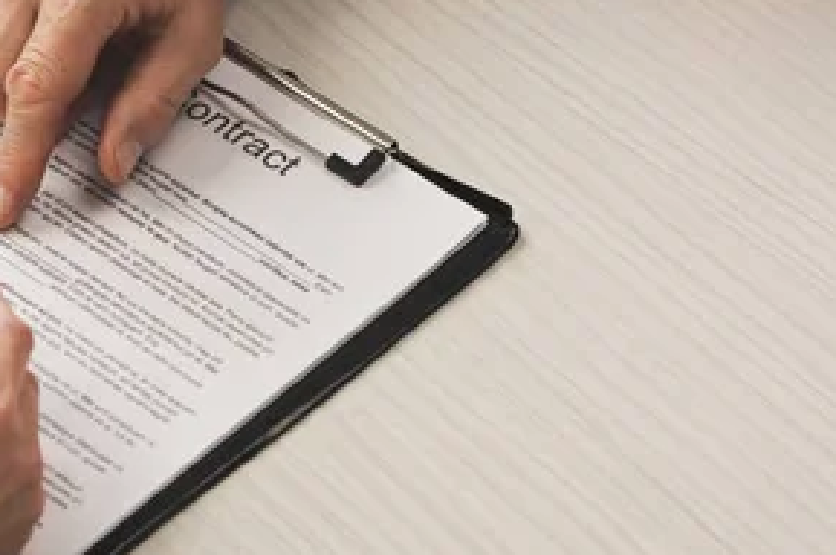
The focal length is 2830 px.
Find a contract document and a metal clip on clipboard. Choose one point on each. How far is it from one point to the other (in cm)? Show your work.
Contract document: pixel (76, 270), depth ≈ 104.2 cm
Metal clip on clipboard: pixel (313, 105), depth ≈ 109.5 cm
Offset in the image plane ≈ 11.0 cm
Depth offset = 109.5 - 104.2 = 5.3 cm
Distance = sqrt(offset in the image plane^2 + depth offset^2) = sqrt(11.0^2 + 5.3^2) = 12.2 cm
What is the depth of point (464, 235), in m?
1.058
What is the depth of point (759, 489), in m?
0.999
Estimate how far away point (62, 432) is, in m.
0.992
